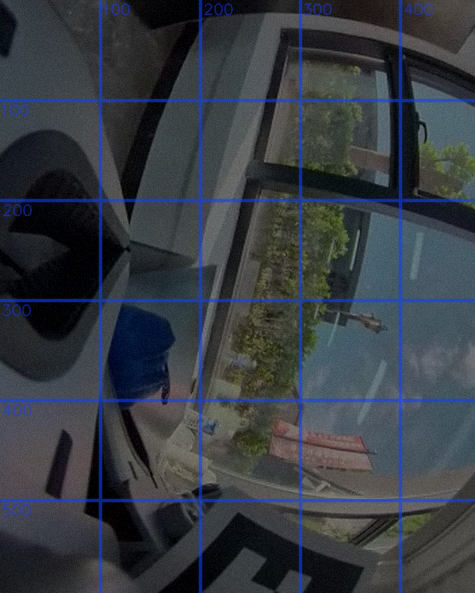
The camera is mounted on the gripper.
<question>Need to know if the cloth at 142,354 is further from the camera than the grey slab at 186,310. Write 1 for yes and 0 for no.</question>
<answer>0</answer>
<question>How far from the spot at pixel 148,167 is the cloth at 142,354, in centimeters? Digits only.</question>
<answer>67.0</answer>
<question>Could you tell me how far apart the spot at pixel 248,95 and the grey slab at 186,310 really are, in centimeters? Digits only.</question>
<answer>72.2</answer>
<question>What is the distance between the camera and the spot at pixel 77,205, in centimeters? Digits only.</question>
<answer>6.1</answer>
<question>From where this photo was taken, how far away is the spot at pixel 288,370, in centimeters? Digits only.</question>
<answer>98.6</answer>
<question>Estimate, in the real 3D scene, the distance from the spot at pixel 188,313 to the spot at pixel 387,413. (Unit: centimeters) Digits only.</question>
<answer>117.5</answer>
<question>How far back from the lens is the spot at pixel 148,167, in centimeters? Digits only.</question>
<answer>56.0</answer>
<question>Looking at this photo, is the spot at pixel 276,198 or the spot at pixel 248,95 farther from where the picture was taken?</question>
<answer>spot at pixel 276,198</answer>
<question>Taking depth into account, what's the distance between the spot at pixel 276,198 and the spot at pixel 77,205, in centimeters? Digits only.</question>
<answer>90.6</answer>
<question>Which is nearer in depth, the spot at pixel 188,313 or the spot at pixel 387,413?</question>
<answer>spot at pixel 188,313</answer>
